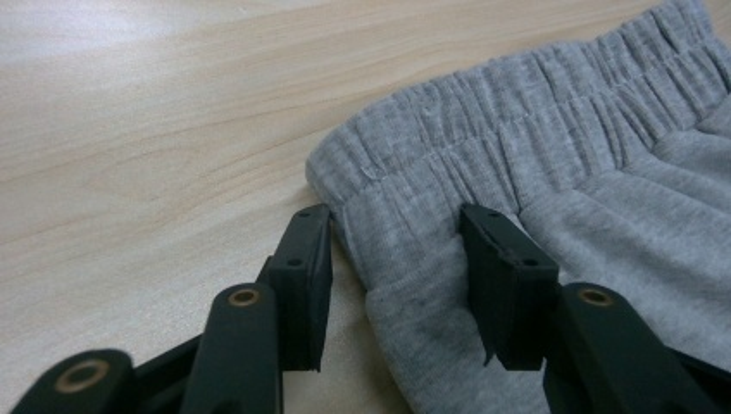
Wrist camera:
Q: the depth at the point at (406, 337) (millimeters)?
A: 88 mm
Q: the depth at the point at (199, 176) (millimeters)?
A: 117 mm
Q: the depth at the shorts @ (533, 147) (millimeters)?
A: 128 mm
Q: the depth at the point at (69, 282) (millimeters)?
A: 97 mm
